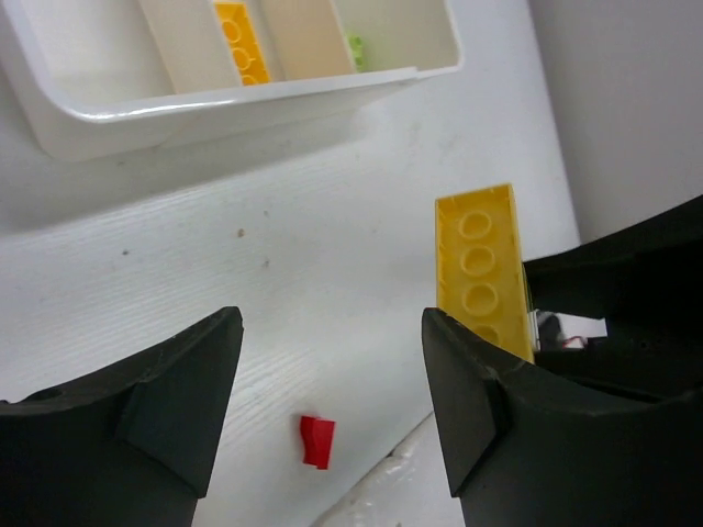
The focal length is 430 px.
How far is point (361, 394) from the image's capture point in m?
0.336

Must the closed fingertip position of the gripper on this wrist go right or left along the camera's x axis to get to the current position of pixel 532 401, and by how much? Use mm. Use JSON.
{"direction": "right", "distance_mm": 34}

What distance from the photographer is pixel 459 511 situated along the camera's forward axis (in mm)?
103

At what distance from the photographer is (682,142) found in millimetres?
583

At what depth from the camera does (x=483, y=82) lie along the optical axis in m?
0.508

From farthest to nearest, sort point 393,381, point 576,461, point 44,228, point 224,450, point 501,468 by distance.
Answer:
1. point 393,381
2. point 224,450
3. point 44,228
4. point 501,468
5. point 576,461

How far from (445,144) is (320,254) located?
0.680 ft

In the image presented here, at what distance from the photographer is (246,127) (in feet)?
0.877

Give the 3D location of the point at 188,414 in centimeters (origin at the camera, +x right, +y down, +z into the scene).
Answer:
(-3.9, 3.4, 10.0)

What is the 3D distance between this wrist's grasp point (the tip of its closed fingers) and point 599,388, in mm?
95

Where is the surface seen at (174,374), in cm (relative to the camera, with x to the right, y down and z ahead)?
(-3.9, 2.3, 9.2)

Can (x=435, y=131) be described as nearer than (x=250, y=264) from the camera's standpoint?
No

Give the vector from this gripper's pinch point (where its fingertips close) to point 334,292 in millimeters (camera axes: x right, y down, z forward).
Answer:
(-9, 1, 176)

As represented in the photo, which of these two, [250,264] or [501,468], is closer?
[501,468]

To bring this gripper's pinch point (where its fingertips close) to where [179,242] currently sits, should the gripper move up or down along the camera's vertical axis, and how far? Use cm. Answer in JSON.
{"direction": "up", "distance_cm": 3.2}

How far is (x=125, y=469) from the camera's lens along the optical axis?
0.239 feet

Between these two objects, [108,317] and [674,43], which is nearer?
[108,317]

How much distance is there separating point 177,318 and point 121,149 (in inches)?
3.76

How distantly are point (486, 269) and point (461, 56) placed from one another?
203 millimetres

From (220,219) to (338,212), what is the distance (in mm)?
99

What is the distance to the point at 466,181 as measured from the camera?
46.2 centimetres

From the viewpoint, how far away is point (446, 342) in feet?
0.377

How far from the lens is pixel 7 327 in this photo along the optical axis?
0.194 meters

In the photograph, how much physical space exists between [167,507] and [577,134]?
742 mm

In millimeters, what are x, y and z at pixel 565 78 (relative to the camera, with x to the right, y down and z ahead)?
(324, -294, 654)

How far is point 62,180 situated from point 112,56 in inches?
2.94

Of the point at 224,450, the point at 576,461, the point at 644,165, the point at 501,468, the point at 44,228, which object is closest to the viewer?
the point at 576,461
